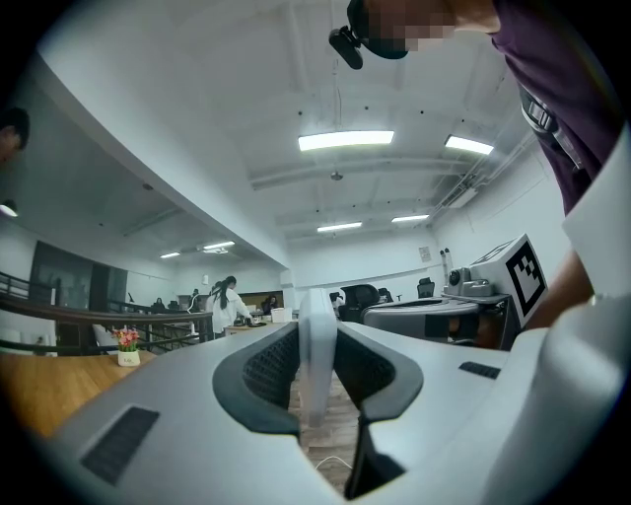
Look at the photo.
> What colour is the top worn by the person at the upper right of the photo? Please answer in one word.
Purple
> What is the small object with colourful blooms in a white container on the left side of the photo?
It is a small pot of flowers.
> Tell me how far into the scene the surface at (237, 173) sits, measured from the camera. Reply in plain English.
The surface at (237, 173) is at a depth of 2.42 metres.
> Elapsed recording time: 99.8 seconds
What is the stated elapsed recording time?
99.8 seconds
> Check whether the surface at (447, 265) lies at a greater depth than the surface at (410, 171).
yes
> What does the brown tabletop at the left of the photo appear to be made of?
Wood or wood-effect material
